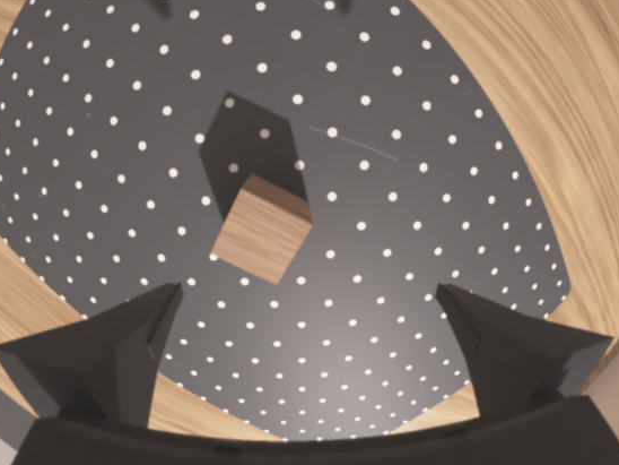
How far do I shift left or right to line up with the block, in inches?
0.7 inches left.
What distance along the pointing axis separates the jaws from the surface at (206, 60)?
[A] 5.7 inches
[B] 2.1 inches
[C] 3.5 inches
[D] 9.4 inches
C
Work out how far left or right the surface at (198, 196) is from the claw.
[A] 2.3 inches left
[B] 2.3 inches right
A
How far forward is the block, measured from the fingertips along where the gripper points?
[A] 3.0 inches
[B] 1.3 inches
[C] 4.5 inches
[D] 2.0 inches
D
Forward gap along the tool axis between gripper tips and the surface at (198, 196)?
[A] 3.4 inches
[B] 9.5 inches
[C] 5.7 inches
A
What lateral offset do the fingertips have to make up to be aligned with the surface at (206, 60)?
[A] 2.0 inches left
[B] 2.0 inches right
A
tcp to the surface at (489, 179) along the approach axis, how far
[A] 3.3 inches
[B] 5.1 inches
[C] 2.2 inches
A
